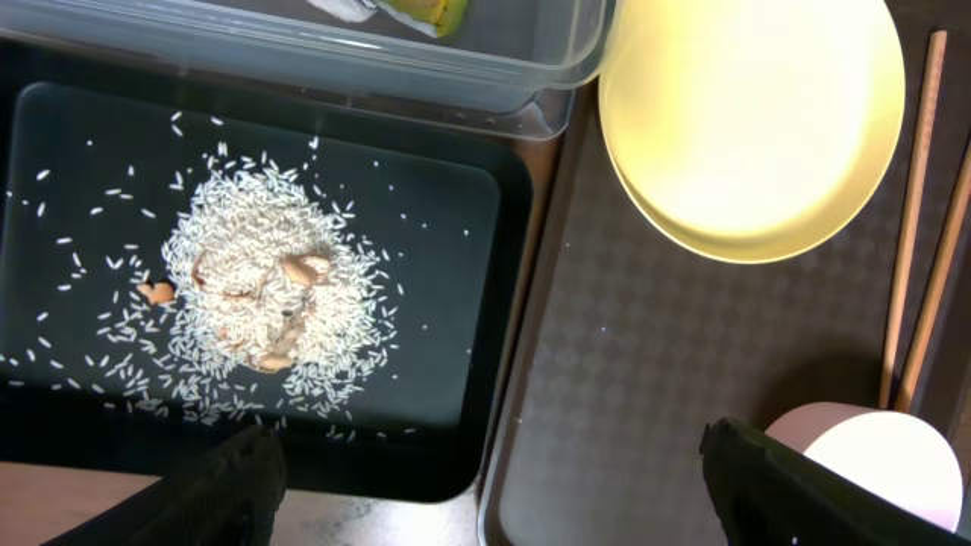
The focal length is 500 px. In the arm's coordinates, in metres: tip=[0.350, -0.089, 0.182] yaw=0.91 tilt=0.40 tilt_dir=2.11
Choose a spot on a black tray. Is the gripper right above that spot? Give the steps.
Black tray: at (76, 99)
Going straight down, the gripper lands at: (436, 305)
Error right in the image ≈ -0.181 m
Error up in the image ≈ 0.105 m
Image right, in the arm's axes = (cos(yaw), sin(yaw)) = (cos(0.91), sin(0.91)) = (0.614, 0.790)
Image up, in the arm's axes = (-sin(yaw), cos(yaw)) = (-0.790, 0.614)
Move = error right * image right + error up * image up = -0.181 * (0.614, 0.790) + 0.105 * (-0.790, 0.614) = (-0.194, -0.079) m
Goal = tip + move = (0.350, -0.089) + (-0.194, -0.079) = (0.156, -0.168) m
Distance to move = sqrt((-0.194)^2 + (-0.079)^2) = 0.209 m
Lined up (within 0.02 m)? 0.209 >= 0.02, so no
